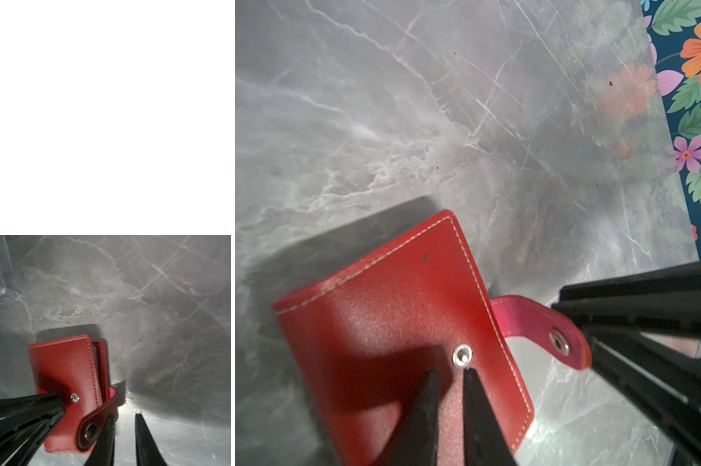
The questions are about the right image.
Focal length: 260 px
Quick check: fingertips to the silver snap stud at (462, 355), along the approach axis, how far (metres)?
0.010 metres
